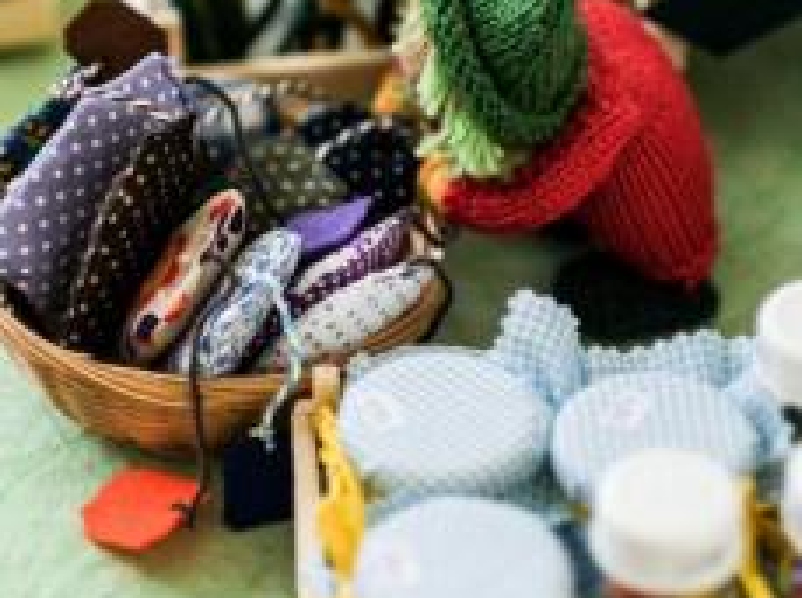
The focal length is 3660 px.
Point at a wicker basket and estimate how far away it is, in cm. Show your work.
Pixel: (145, 389)
Edges: (8, 354), (425, 333)
Size in the image = sqrt((425 - 8)**2 + (354 - 333)**2) = 418 px
Actual size ~ 16.4 cm
Depth = focal length * actual size / size in the image = 3660 * 16.4 / 418 = 143.6 cm
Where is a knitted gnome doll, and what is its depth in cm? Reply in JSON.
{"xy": [558, 103], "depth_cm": 147.3}
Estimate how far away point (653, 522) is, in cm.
126.9
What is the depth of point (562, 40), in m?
1.444
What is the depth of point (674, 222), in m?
1.513
